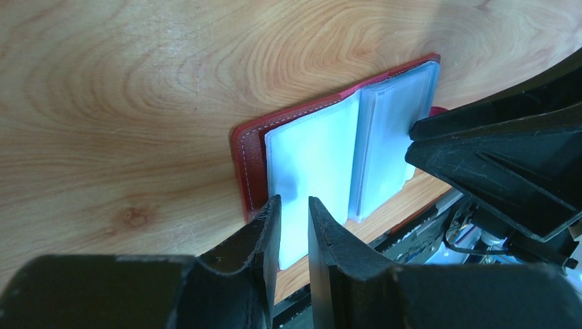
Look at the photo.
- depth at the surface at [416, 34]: 17.3 cm
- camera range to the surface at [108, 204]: 9.9 cm
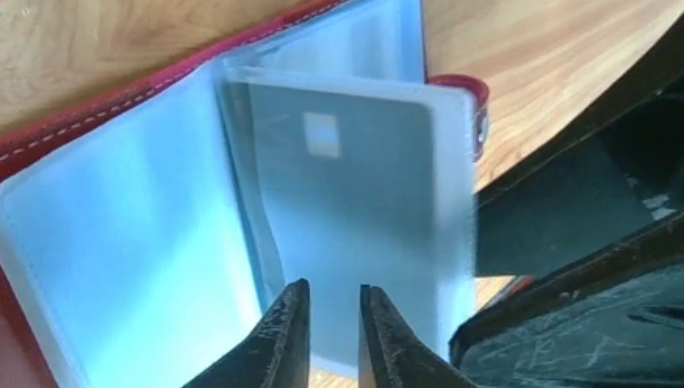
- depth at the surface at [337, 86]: 14.3 cm
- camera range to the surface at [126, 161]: 14.2 cm
